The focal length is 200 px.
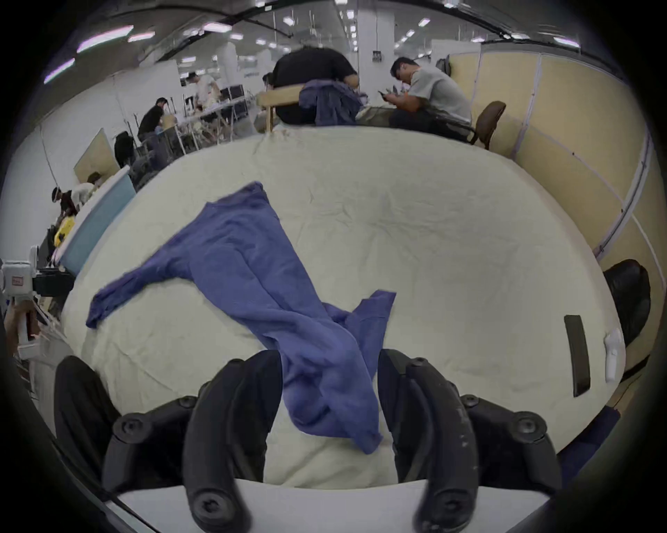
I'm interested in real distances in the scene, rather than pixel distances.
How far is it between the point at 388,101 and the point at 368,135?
0.839 meters

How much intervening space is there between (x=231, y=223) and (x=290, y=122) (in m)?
1.024

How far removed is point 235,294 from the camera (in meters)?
0.260

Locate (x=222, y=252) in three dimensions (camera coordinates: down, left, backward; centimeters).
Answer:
(-2.5, 19.8, -31.5)

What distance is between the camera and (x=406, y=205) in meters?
0.370

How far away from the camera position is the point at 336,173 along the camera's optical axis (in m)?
0.465

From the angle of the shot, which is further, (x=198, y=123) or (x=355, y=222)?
(x=198, y=123)

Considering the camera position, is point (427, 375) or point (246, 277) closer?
point (427, 375)

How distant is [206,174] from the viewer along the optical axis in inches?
22.49

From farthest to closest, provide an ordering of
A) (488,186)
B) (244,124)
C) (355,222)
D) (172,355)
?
(244,124) > (488,186) > (355,222) > (172,355)

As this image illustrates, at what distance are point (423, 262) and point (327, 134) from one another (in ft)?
2.334

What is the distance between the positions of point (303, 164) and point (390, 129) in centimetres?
55.9

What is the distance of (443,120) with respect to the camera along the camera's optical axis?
0.884 m

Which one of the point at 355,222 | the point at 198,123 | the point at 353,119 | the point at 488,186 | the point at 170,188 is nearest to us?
the point at 355,222

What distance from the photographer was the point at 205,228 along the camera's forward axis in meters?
0.364

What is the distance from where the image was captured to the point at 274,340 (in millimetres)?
202

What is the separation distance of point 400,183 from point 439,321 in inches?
13.19

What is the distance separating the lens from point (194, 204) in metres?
0.446

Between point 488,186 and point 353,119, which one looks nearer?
point 488,186

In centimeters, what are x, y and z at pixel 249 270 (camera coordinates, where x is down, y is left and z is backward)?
(0.5, 12.9, -28.6)

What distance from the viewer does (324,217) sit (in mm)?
357

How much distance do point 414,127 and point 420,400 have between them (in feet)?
4.726

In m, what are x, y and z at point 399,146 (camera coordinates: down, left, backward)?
(-0.430, -0.233, -0.595)
